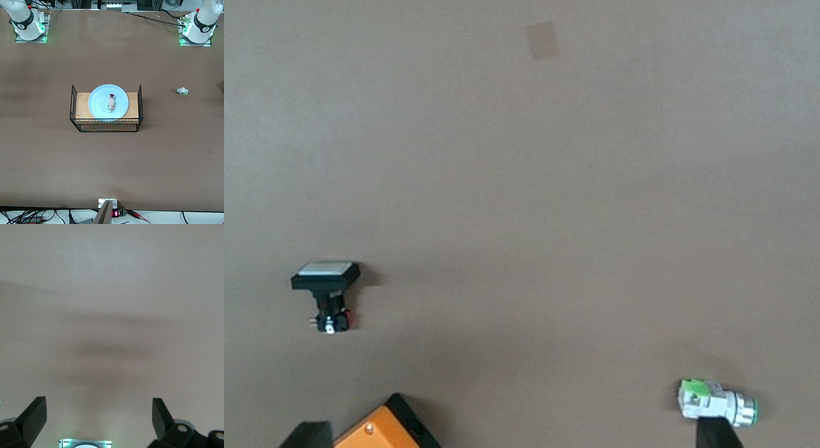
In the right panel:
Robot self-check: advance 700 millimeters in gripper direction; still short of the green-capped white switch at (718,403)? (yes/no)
No

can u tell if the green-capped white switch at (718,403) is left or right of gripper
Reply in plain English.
For the green-capped white switch at (718,403), it's right.

